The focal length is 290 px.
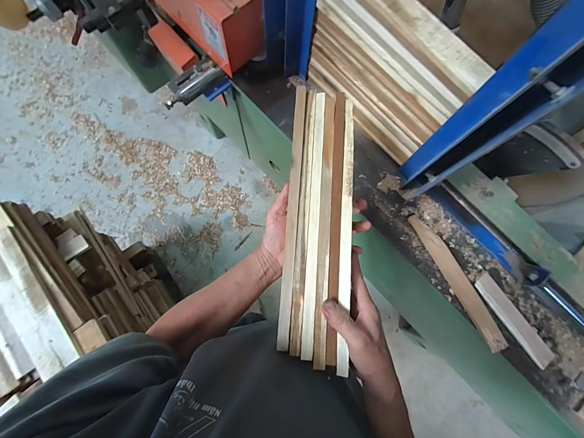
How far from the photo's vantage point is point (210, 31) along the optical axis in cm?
61.5

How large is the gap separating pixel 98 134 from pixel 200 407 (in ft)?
5.796

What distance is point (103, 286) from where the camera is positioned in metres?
0.915

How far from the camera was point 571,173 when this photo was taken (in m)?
1.018

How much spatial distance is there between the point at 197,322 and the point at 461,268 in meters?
0.593

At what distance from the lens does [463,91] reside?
43.5 centimetres

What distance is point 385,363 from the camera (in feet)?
1.182

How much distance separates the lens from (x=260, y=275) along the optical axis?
466mm

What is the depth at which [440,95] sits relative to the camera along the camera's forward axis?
1.564 feet

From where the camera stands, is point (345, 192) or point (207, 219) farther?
point (207, 219)

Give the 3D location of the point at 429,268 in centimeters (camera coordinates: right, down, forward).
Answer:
(32.4, 11.6, 67.7)

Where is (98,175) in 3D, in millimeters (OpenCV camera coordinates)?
(-1034, -233, 1536)

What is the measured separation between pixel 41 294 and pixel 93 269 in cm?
16.0

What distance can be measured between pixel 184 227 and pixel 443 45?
4.432 feet

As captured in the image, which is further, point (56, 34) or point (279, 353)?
point (56, 34)

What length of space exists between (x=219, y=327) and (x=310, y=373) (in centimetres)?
15.3

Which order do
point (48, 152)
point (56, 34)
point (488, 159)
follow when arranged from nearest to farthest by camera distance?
1. point (488, 159)
2. point (48, 152)
3. point (56, 34)

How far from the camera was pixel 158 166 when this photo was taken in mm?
1546

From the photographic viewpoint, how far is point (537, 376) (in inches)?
25.36

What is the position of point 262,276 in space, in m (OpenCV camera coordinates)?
(-0.047, 0.093, 0.468)

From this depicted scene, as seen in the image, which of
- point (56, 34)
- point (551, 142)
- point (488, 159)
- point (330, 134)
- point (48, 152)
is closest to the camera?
point (330, 134)

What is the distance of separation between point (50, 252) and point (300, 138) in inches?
31.84

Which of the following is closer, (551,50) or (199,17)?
(551,50)
